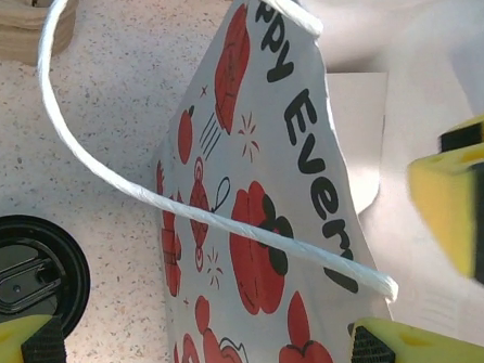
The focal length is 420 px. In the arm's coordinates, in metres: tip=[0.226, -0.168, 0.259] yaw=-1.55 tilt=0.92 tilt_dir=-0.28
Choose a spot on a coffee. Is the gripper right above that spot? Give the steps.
Coffee: at (11, 276)
Going straight down, the gripper lands at: (84, 350)
Offset right in the image ≈ -0.055 m
Offset up in the image ≈ 0.043 m
Image right, in the arm's axes = (cos(yaw), sin(yaw)) = (cos(-1.55), sin(-1.55)) = (0.021, -1.000)
Image up, in the arm's axes = (-sin(yaw), cos(yaw)) = (1.000, 0.021)
Move = offset right * image right + offset up * image up = -0.055 * (0.021, -1.000) + 0.043 * (1.000, 0.021) = (0.042, 0.056) m
Target = tip + move = (0.226, -0.168) + (0.042, 0.056) = (0.268, -0.112) m
Length of the move = sqrt(0.042^2 + 0.056^2) = 0.070 m
Lined up (within 0.02 m)? 0.070 >= 0.02, so no
